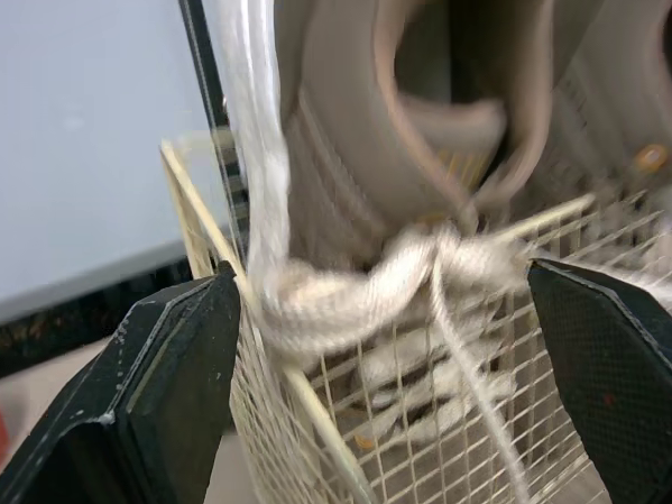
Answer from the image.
Input: Depth of point <539, 284> from the viewer? Round it.
Output: 10 cm
Input: 8 cm — is point <540, 116> closer than that to the camera?
Output: no
Input: Depth reading at point <616, 176>? Round it.
Output: 16 cm
